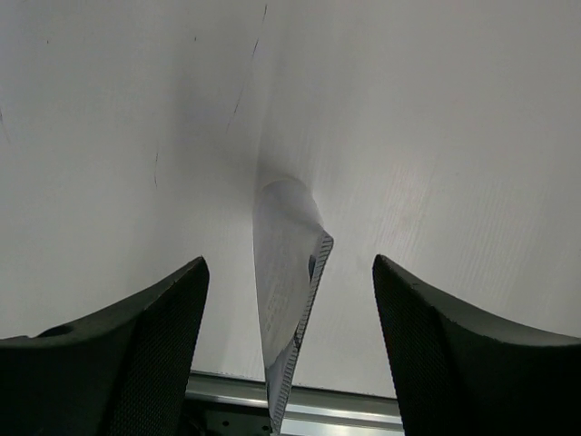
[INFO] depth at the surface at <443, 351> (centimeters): 7.9
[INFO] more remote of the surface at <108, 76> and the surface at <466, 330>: surface at <108, 76>
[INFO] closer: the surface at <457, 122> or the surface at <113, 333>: surface at <113, 333>
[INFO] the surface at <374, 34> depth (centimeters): 27.1
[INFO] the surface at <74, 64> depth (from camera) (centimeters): 27.0
